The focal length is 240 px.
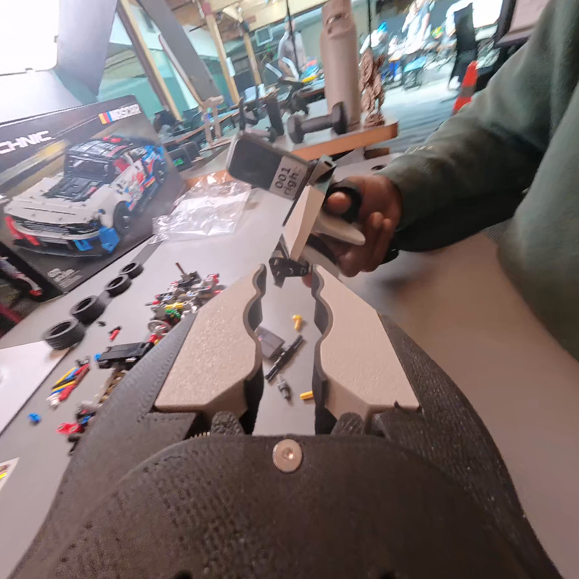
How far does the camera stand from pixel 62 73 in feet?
1.663

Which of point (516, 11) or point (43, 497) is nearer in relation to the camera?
point (43, 497)

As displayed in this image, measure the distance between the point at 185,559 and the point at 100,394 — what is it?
0.248 meters

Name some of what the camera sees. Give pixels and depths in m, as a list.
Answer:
- grey table [219, 250]: 0.448 m

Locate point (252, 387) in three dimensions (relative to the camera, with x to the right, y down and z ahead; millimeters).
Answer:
(-11, 28, 71)

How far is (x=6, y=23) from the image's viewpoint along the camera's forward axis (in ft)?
1.284

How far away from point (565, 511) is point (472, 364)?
85mm

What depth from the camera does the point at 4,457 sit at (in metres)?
0.236

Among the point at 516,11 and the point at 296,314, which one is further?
the point at 516,11

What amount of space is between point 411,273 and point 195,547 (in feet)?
0.958

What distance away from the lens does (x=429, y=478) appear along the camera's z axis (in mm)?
47

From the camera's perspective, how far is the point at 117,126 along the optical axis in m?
0.515

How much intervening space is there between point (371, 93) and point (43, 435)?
2.605ft

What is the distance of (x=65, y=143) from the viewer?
17.78 inches

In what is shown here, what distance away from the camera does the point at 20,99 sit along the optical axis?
459 millimetres

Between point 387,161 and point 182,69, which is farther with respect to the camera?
point 182,69

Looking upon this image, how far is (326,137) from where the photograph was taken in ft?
2.031

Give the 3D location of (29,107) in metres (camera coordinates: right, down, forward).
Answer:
(-0.498, -0.350, 0.466)
